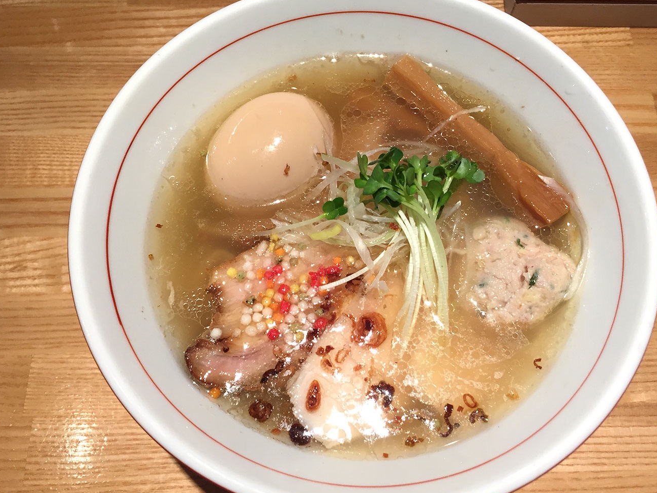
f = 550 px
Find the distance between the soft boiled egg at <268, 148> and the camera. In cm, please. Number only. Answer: 21.4
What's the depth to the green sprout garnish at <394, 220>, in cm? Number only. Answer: 21.2
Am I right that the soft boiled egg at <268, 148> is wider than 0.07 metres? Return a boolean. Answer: False
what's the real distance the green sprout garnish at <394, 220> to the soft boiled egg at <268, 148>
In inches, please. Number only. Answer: 2.2
